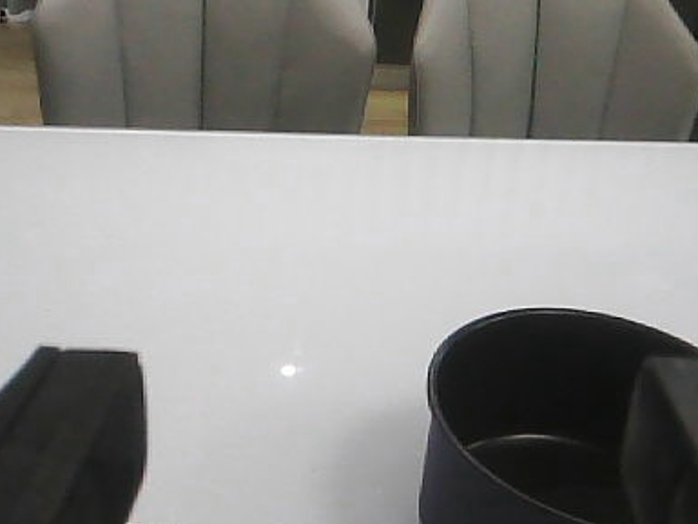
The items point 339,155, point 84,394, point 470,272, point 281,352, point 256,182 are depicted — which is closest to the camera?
point 84,394

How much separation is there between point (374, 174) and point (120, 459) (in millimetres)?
764

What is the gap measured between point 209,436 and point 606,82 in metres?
1.03

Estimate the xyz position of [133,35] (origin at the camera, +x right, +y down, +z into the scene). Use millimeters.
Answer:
(-296, -311, 1220)

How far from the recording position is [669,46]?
4.236 feet

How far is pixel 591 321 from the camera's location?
0.48 metres

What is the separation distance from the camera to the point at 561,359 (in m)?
0.49

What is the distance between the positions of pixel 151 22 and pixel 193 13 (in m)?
0.06

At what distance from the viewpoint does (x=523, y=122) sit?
1.38 m

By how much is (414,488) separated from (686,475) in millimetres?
402

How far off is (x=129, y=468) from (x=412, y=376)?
0.48 meters

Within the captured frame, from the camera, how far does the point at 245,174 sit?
0.82 meters

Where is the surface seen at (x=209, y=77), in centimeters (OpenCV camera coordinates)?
(-20.3, -26.9, 129.1)

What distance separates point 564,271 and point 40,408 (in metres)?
0.66

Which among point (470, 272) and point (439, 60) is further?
point (439, 60)

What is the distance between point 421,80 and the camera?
1.23m

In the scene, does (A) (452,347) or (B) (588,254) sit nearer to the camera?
(A) (452,347)

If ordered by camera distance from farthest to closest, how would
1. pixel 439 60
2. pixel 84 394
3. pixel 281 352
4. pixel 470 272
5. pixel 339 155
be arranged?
1. pixel 439 60
2. pixel 339 155
3. pixel 470 272
4. pixel 281 352
5. pixel 84 394

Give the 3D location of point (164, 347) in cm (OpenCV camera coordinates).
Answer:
(-11.7, 5.4, 57.6)

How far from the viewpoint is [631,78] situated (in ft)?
4.36

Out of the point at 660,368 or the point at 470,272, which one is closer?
the point at 660,368

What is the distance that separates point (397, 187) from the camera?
83.0 centimetres

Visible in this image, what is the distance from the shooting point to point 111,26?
1.19m
